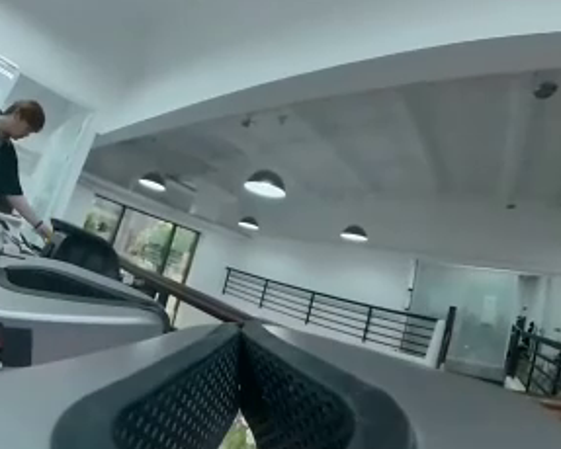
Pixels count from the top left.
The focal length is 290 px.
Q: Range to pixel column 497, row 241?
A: ~439.7 cm
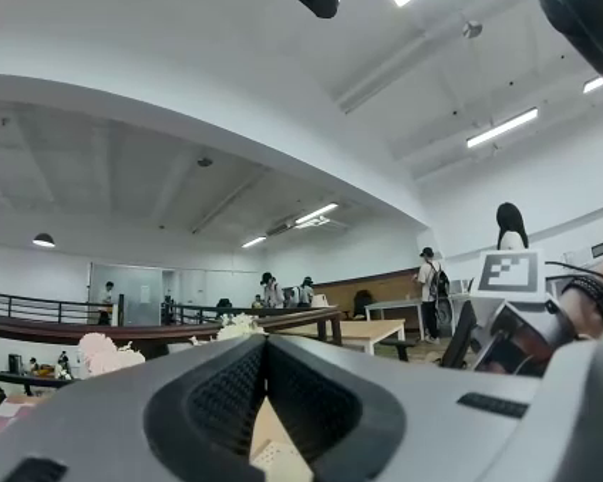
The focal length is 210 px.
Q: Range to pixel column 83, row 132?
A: ~174.5 cm
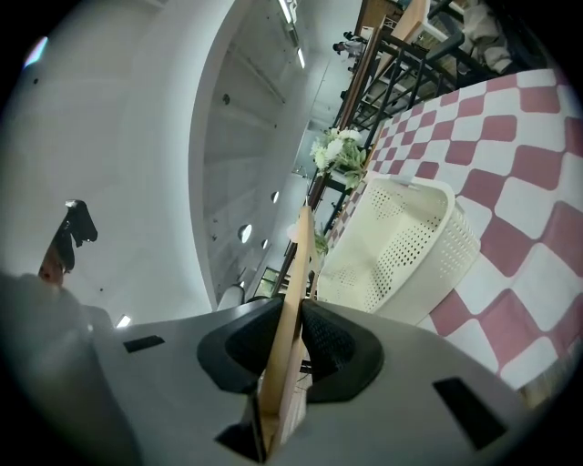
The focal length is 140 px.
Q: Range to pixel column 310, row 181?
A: ~545.7 cm
